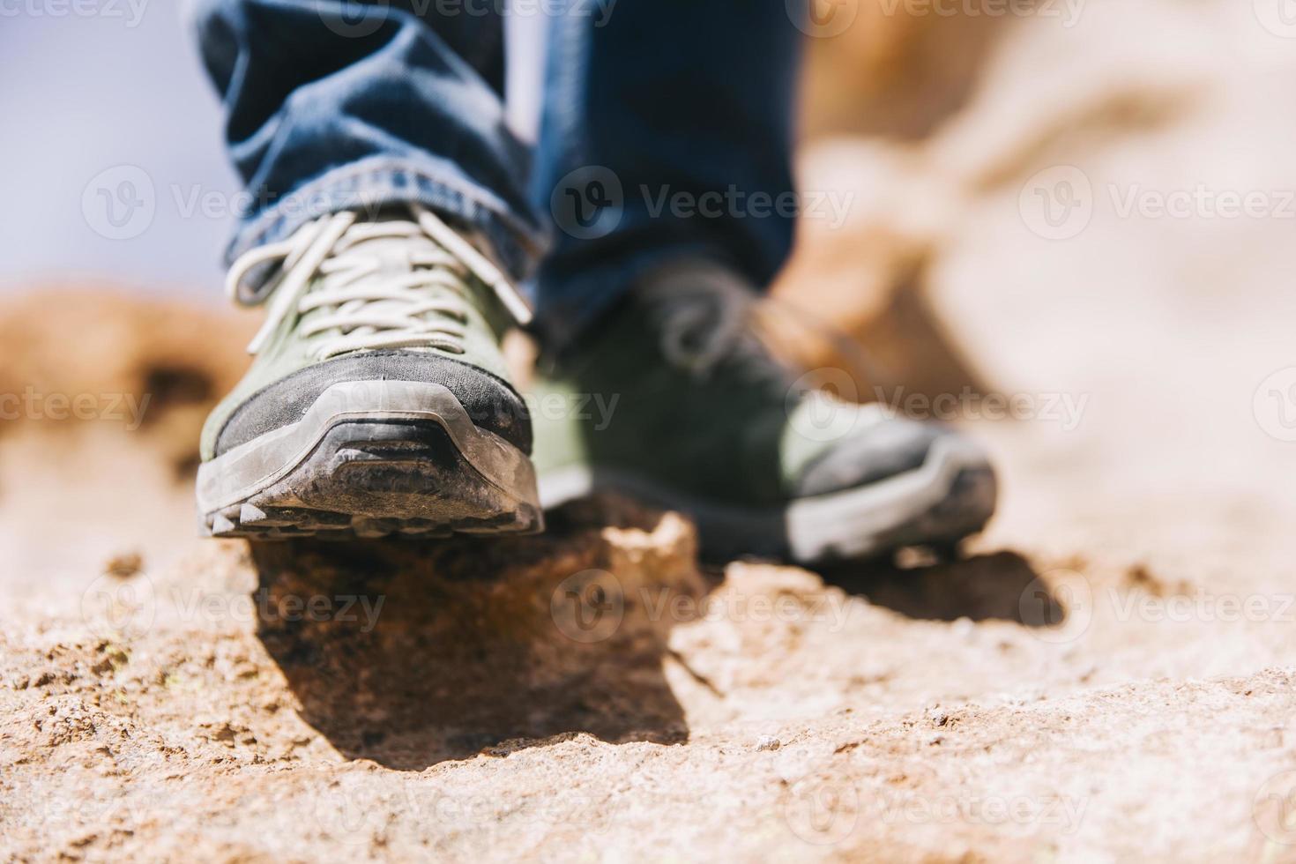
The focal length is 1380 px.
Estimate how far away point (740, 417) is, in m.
0.58
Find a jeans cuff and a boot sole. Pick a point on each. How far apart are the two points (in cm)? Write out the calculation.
Jeans cuff: pixel (399, 189), depth ≈ 45.5 cm
Boot sole: pixel (824, 518), depth ≈ 55.3 cm
Offset across the image ≈ 19.0 cm
Depth offset = 55.3 - 45.5 = 9.8 cm
Straight-line distance = √(offset across the image² + depth offset²) = √(19.0² + 9.8²) = 21.4 cm
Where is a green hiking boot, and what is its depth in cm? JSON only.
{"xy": [744, 436], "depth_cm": 57.2}
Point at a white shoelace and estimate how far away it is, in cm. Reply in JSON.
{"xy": [374, 284], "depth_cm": 43.9}
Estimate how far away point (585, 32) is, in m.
0.60
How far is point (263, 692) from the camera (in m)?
0.43
